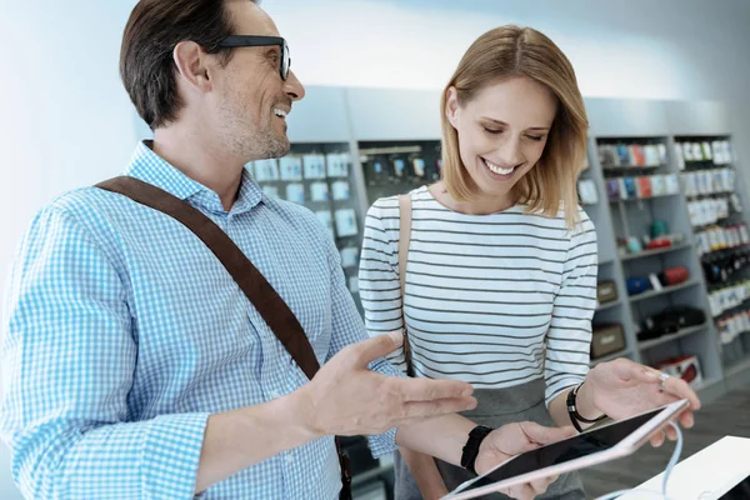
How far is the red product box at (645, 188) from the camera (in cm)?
612.5
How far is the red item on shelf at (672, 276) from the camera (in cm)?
621.9
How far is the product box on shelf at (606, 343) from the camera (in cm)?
550.8
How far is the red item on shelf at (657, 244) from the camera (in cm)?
622.7
